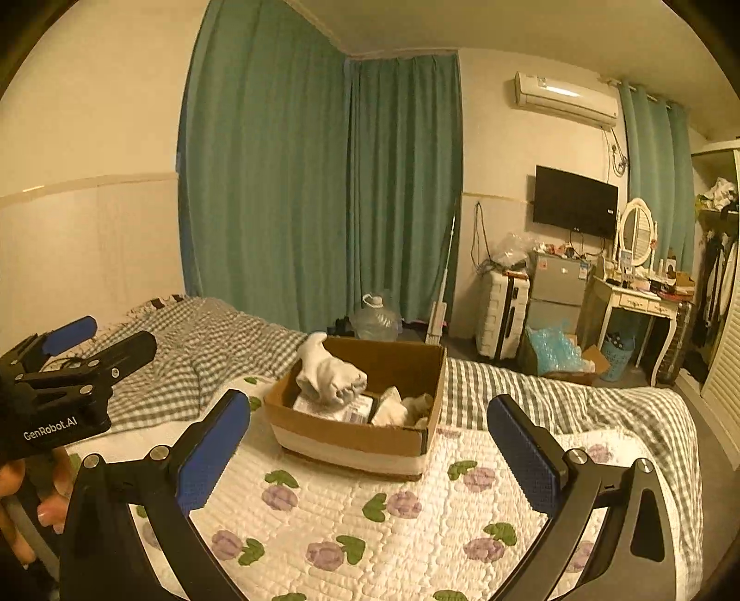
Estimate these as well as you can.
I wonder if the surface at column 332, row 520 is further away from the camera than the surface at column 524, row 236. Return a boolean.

False

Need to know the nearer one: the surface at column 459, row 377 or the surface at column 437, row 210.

surface at column 459, row 377

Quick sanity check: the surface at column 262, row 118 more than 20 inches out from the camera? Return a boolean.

True

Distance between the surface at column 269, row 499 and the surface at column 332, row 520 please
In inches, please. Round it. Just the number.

4

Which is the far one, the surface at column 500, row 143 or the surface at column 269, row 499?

surface at column 500, row 143

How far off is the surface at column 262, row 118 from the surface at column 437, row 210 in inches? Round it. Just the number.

56

